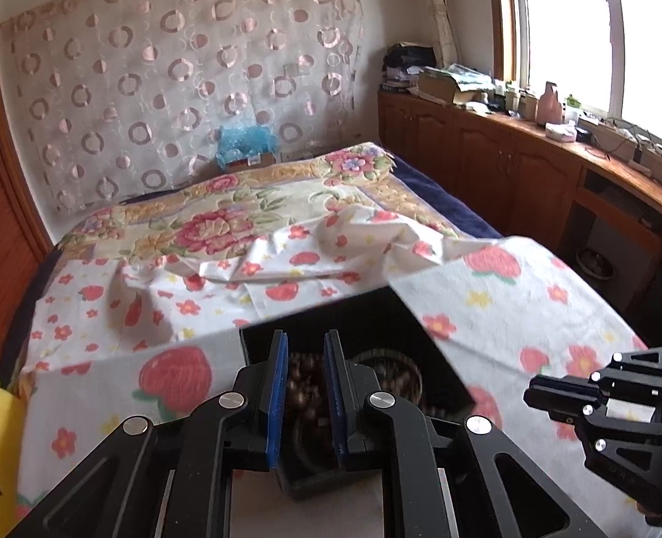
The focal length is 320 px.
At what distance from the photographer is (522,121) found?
1.239m

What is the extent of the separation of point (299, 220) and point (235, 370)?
30.07 inches

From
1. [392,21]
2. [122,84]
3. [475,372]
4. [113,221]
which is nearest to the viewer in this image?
[475,372]

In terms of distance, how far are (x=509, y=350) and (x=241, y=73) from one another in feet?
6.350

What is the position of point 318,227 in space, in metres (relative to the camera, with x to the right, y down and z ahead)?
(-0.035, -0.123, 0.923)

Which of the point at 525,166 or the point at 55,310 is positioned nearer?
the point at 55,310

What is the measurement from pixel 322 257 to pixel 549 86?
4.489 feet

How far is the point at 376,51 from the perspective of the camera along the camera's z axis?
69.24 inches

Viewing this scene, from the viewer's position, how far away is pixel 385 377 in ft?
0.728

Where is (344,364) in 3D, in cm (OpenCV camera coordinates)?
(0.5, 3.1, 10.1)

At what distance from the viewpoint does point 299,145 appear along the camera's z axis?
1942 mm

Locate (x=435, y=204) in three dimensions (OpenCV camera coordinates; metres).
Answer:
(0.363, -0.219, 1.031)

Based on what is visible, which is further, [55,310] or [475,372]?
[55,310]

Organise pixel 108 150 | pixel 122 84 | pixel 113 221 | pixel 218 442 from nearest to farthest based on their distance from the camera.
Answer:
1. pixel 218 442
2. pixel 113 221
3. pixel 122 84
4. pixel 108 150

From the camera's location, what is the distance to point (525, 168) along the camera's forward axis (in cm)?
114.1

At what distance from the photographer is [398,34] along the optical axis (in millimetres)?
1722

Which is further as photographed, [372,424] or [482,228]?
[482,228]

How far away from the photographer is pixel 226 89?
158.8 centimetres

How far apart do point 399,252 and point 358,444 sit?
633mm

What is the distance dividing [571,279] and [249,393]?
41.5 cm

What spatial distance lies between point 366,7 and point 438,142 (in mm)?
1066

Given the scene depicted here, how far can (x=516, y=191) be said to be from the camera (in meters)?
1.237

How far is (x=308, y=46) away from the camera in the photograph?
1579mm
